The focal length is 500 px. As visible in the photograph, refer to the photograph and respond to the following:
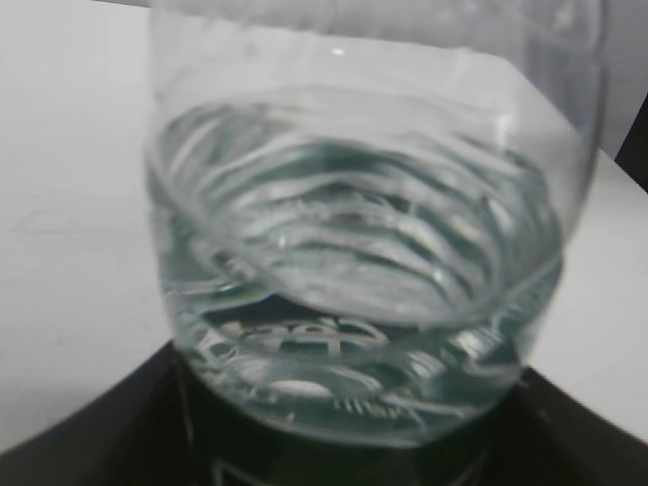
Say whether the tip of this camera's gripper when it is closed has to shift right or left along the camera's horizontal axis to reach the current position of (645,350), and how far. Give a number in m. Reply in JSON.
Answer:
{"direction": "right", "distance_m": 0.111}

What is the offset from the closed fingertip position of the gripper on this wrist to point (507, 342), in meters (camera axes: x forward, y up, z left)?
(0.056, -0.009, -0.063)

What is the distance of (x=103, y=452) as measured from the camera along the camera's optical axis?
68mm

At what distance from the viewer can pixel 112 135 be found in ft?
0.847

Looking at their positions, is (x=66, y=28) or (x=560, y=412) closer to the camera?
(x=560, y=412)

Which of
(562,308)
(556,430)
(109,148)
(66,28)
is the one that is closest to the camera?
(556,430)

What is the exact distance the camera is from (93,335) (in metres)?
0.151

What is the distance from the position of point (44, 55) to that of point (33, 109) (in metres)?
0.094

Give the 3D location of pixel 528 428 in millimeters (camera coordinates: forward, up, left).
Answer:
(80, -32, -33)

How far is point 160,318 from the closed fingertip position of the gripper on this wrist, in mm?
67

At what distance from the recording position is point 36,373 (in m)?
0.138

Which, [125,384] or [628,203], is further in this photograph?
[628,203]

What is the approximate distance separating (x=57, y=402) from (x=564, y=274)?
188 mm

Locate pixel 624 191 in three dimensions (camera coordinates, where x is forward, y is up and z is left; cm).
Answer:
(28.1, 1.9, -16.8)

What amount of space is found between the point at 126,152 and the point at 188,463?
0.182 m

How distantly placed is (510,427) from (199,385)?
0.061 metres

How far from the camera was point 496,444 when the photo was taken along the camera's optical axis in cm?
9.3

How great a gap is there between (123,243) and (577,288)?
0.179 metres

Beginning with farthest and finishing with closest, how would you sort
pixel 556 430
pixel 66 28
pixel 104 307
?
pixel 66 28 > pixel 104 307 > pixel 556 430

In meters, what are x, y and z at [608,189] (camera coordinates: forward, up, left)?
(0.281, 0.020, -0.159)

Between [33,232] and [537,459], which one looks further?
[33,232]

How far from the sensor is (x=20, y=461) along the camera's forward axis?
6.5 cm

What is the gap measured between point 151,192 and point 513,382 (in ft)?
0.582

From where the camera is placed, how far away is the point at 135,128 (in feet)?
0.879

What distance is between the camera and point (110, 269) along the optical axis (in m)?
0.175

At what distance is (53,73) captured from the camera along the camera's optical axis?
12.39 inches

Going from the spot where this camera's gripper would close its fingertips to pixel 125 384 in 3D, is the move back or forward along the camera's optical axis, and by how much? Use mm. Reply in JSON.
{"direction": "back", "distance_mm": 32}
